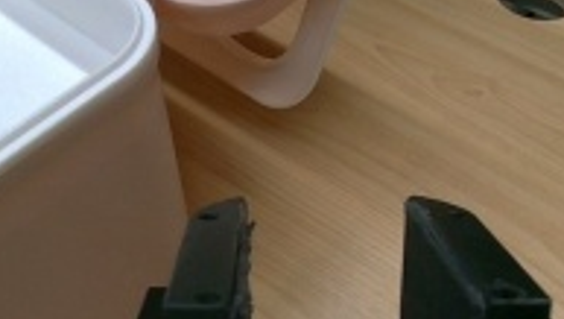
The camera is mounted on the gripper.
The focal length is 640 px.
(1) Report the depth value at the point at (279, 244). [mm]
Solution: 285 millimetres
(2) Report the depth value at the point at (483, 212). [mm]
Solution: 296 millimetres
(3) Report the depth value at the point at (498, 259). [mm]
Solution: 80 millimetres
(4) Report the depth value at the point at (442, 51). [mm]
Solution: 366 millimetres
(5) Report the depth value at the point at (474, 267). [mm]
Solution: 78 millimetres
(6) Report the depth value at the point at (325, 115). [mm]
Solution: 336 millimetres
